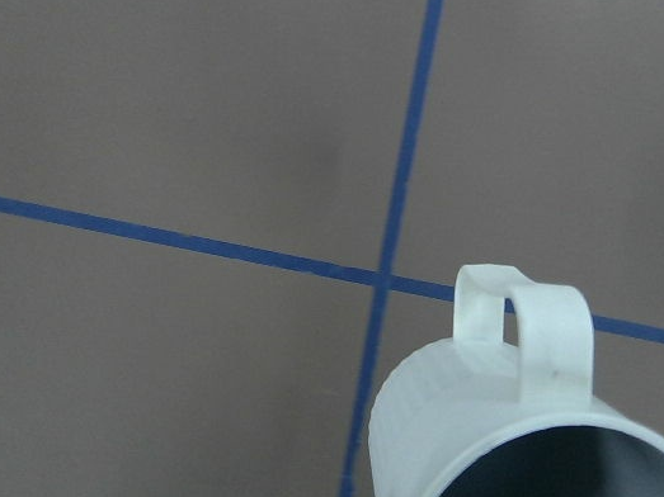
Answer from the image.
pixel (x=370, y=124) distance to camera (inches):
15.2
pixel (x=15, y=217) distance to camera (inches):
15.5
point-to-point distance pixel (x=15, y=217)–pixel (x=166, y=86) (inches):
5.2
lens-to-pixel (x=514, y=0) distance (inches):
14.8
